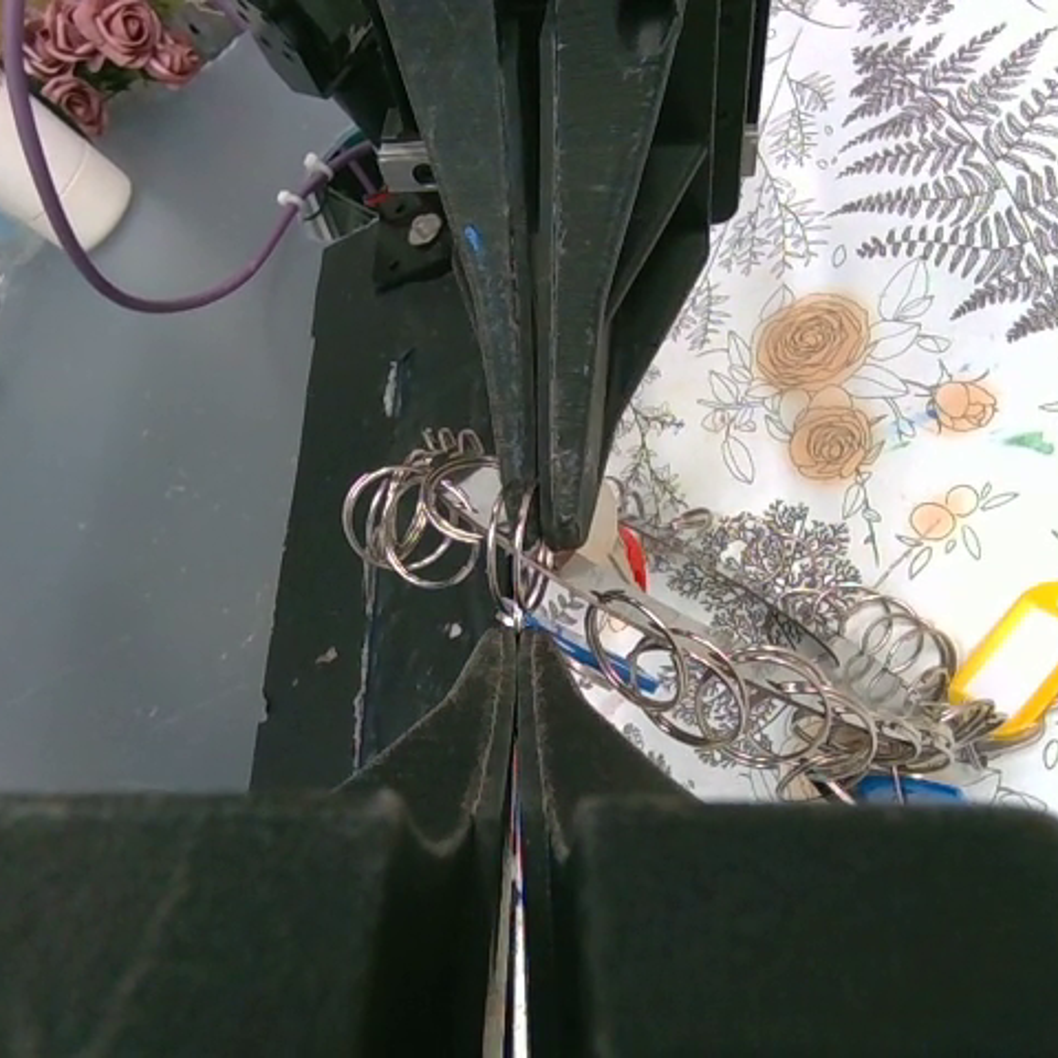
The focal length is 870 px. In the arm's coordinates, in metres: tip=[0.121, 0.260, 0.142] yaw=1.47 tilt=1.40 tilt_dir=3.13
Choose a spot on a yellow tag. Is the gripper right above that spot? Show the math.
Yellow tag: at (1048, 633)
Where the gripper would land: (746, 797)
Gap right in the image ≈ 0.086 m
Gap up in the image ≈ 0.032 m
Image right, in the arm's axes = (cos(yaw), sin(yaw)) = (cos(1.47), sin(1.47)) = (0.101, 0.995)
Image up, in the arm's axes = (-sin(yaw), cos(yaw)) = (-0.995, 0.101)
Move = gap right × image right + gap up × image up = 0.086 × (0.101, 0.995) + 0.032 × (-0.995, 0.101) = (-0.023, 0.089) m
Target = tip + move = (0.121, 0.260) + (-0.023, 0.089) = (0.098, 0.349) m
Distance to move = √((-0.023)² + 0.089²) = 0.092 m
Lined up (within 0.02 m)? 0.092 ≥ 0.02, so no
